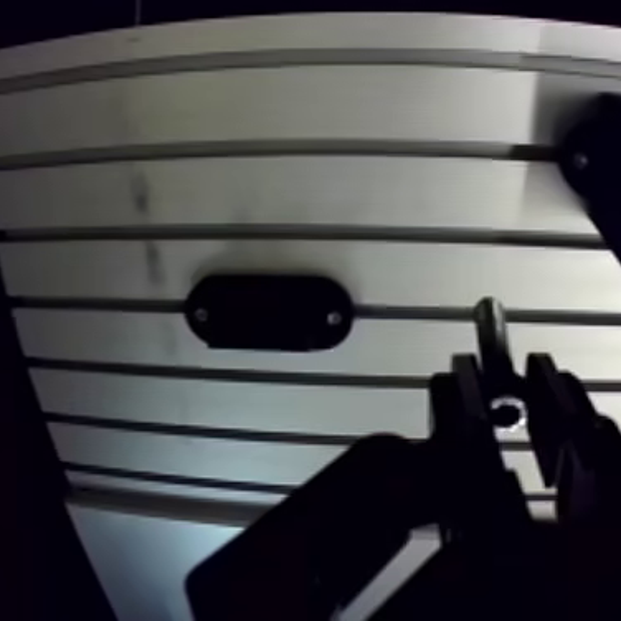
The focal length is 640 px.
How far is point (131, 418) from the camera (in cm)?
43.3
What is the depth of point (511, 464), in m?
0.43
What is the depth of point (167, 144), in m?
0.34
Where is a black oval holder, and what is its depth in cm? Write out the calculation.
Location: (253, 311)
Opposite edges: (185, 312), (354, 312)
Size in the image = 354 - 185 = 169 px
Physical size ≈ 10.4 cm
Distance = focal length × physical size / size in the image = 640 × 10.4 / 169 = 39.4 cm
